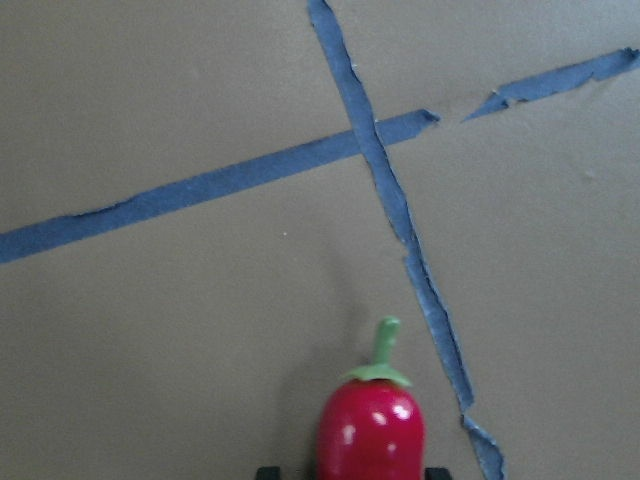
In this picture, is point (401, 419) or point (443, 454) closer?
point (401, 419)

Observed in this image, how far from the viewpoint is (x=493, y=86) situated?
7.37 inches

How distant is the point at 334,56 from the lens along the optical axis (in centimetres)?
18.0

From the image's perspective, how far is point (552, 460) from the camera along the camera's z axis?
0.546 feet

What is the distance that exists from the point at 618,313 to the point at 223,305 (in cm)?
15.0

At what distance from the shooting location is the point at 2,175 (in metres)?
0.157

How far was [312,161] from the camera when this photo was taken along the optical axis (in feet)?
0.565

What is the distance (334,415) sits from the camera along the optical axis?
5.53 inches

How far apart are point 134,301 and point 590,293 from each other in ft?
0.551

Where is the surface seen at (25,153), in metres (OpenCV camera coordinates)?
(-0.101, -0.031, 0.159)

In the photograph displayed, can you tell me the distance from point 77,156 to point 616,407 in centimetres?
21.6

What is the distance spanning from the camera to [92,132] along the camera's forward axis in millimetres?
164

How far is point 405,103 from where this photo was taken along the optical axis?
0.181 m

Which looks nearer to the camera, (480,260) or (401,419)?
(401,419)

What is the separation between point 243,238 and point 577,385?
0.441 feet

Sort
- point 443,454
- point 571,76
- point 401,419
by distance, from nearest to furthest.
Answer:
point 401,419 < point 443,454 < point 571,76

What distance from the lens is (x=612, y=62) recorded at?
0.197 metres

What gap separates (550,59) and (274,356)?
16.3 cm

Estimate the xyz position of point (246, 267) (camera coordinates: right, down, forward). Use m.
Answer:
(-0.026, 0.009, 0.163)

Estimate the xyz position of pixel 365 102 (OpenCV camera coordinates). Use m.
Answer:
(0.017, -0.054, 0.179)

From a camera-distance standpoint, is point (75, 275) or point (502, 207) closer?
point (75, 275)

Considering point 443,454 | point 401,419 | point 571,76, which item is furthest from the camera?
point 571,76

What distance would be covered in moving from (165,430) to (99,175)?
89mm
